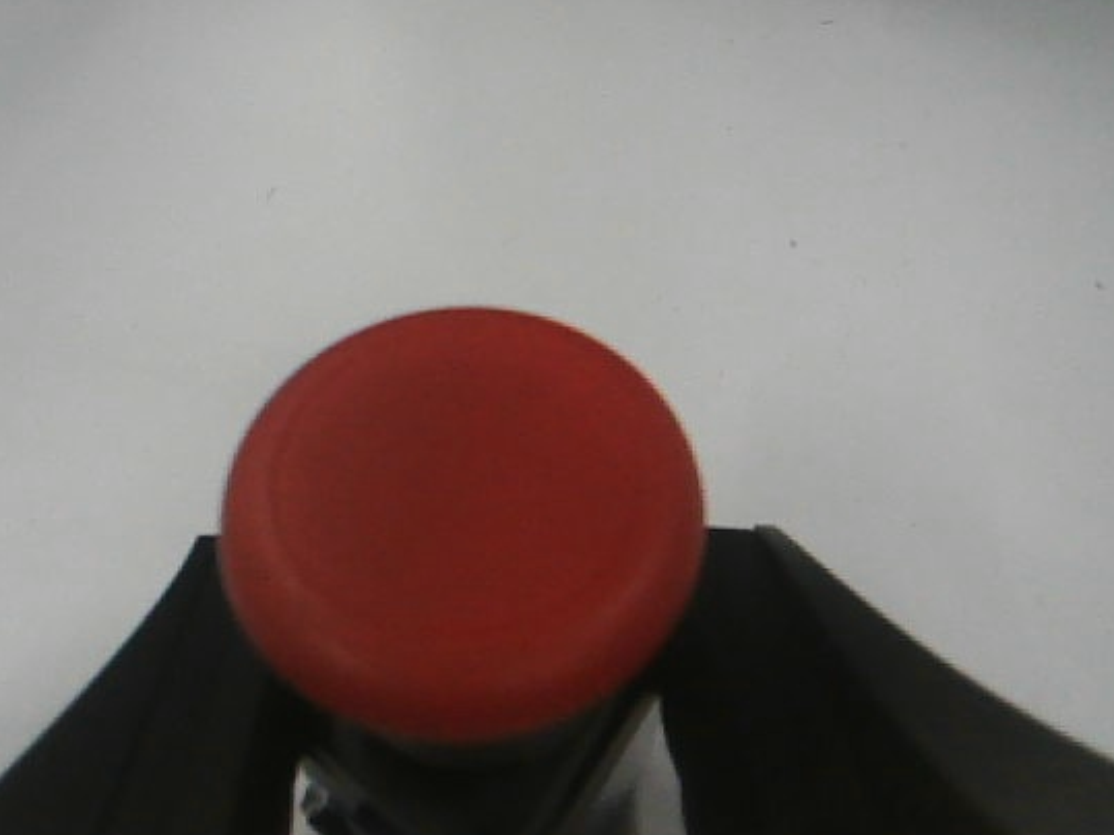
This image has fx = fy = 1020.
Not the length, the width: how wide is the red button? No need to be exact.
4 cm

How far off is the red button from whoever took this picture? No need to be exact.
8 cm

